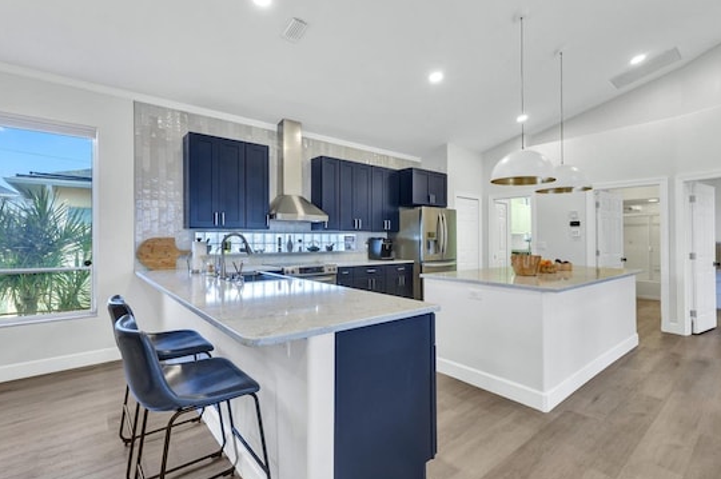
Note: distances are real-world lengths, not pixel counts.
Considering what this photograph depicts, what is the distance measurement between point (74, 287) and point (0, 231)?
0.76 metres

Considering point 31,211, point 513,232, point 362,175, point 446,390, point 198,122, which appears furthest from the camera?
point 513,232

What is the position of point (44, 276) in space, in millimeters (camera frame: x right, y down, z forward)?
(-3064, 364, 3574)

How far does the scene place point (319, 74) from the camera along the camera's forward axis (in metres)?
3.90

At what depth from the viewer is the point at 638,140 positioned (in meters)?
4.92

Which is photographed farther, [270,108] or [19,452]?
[270,108]

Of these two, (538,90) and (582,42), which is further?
(538,90)

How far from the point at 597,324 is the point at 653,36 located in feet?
11.1

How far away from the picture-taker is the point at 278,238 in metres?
4.94

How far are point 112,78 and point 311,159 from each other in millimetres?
2433

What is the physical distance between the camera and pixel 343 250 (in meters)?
5.65

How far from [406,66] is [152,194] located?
3.14m

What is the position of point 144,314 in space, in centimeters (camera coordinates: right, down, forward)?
(-232, 81, 393)

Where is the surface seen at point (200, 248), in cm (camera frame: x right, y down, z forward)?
(-153, 9, 350)

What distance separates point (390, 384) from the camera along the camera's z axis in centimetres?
160

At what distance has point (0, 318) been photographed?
3350 millimetres

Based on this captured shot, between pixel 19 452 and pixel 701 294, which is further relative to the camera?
pixel 701 294

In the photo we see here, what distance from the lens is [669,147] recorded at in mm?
4637

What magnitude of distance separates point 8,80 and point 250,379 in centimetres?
380

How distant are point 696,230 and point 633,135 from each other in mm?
1519

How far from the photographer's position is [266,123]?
15.7 ft

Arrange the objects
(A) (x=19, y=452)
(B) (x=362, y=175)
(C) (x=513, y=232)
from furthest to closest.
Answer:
(C) (x=513, y=232) → (B) (x=362, y=175) → (A) (x=19, y=452)

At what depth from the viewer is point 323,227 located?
5163 millimetres
